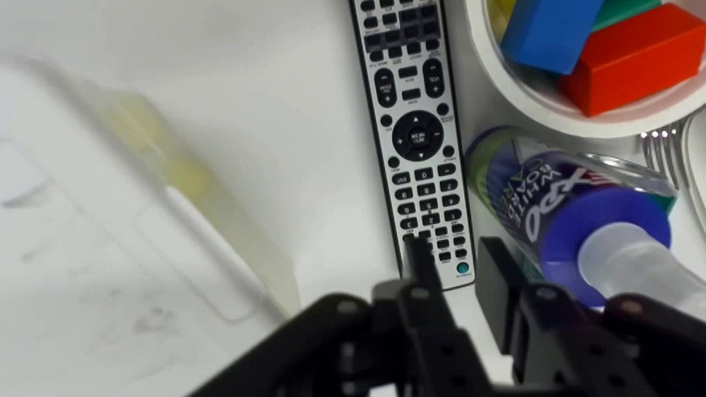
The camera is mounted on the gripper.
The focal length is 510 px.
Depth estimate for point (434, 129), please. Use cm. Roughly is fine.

31 cm

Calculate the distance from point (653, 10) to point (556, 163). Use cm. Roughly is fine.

10 cm

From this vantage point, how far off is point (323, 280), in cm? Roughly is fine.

35 cm

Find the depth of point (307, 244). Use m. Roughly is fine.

0.34 m

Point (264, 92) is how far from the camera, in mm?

310 mm

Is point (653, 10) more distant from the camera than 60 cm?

nope

